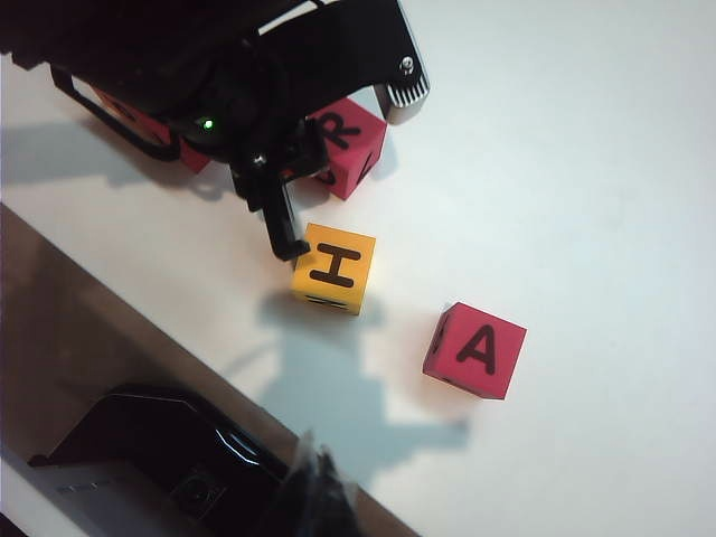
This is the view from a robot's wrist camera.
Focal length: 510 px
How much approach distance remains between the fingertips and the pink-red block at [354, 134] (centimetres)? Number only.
30.8
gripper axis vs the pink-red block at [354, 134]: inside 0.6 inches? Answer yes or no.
no
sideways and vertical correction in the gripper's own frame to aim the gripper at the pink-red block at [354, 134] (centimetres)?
left: 0.5; down: 3.1
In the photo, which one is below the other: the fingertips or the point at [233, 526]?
the point at [233, 526]
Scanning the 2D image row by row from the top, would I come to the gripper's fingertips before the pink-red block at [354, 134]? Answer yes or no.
no
